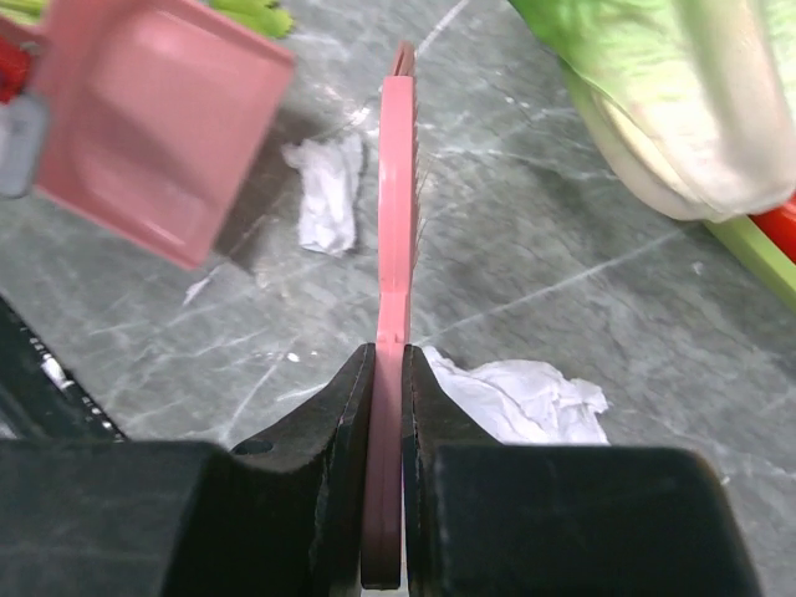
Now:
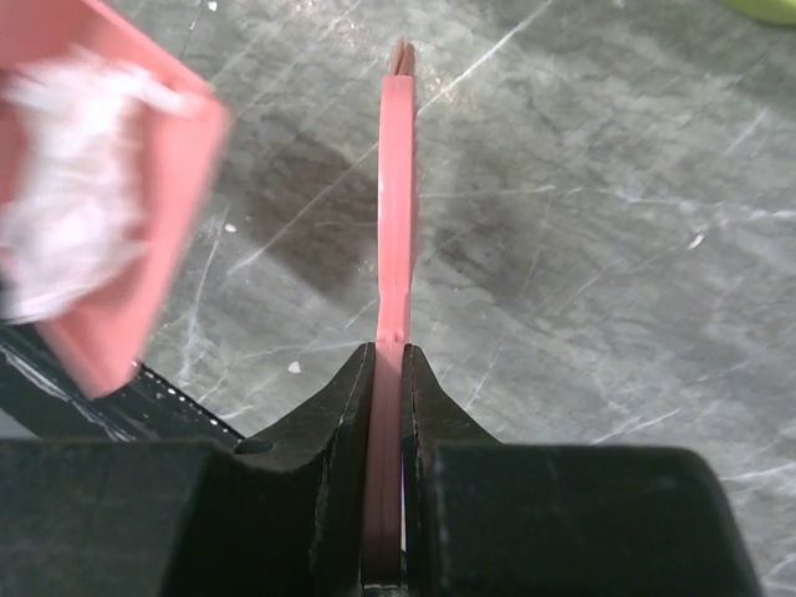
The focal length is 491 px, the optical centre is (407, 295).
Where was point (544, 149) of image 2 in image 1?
[610, 369]
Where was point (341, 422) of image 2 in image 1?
on the gripper
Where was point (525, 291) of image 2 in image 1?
hidden
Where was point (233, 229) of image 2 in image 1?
[295, 359]
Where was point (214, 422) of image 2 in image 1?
hidden
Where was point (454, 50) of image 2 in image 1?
[551, 264]
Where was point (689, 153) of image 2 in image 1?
[730, 406]
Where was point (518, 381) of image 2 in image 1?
hidden
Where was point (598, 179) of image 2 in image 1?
[651, 407]
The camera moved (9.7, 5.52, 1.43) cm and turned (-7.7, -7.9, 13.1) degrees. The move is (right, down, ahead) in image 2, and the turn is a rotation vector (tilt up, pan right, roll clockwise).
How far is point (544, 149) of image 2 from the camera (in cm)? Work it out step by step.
Match in image 1: (610, 369)
Lens distortion: small
Corrected for the turn = (610, 369) rotated by (7.7, 7.9, -13.1) degrees = (698, 247)
Disparity in x = 698 - 544 = 154 px
Pixels from centre = 698 - 407 = 291 px
Depth = (focal length × move right - pixels from centre × move ahead) / disparity = (491 × 9.7 - 291 × 1.43) / 154 = (4762.7 - 416.13) / 154 = 4346.57 / 154 = 28.2 cm
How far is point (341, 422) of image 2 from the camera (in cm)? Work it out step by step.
Match in image 1: it moves with the camera, so can't triangulate
Estimated depth ≈ 8.8 cm
